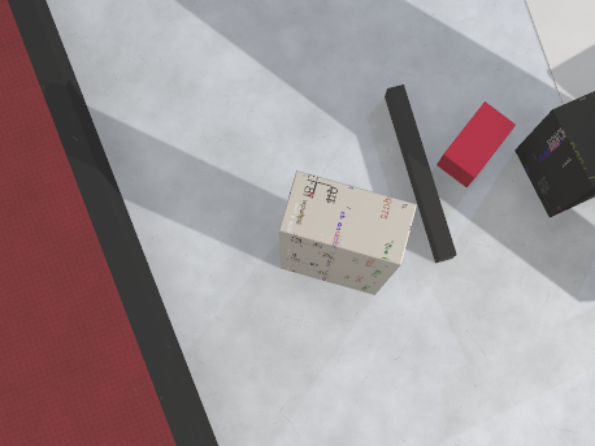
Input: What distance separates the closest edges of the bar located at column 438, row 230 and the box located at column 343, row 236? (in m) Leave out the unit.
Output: 0.041
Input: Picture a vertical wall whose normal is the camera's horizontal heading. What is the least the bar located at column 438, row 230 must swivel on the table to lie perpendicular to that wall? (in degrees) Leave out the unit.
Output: 18
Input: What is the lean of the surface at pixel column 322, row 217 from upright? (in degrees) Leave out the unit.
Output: 90
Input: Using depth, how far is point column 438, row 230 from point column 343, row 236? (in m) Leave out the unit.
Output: 0.189
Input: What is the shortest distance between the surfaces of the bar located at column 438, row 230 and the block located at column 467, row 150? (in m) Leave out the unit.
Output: 0.012
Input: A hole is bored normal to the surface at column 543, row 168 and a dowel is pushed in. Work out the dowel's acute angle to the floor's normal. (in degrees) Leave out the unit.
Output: 90
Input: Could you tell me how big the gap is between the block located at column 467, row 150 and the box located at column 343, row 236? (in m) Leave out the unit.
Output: 0.096
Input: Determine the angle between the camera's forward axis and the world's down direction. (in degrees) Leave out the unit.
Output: 12
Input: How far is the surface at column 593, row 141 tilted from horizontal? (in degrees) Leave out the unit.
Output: 0
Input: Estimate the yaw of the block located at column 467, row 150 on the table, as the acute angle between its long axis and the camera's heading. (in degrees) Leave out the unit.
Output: 35
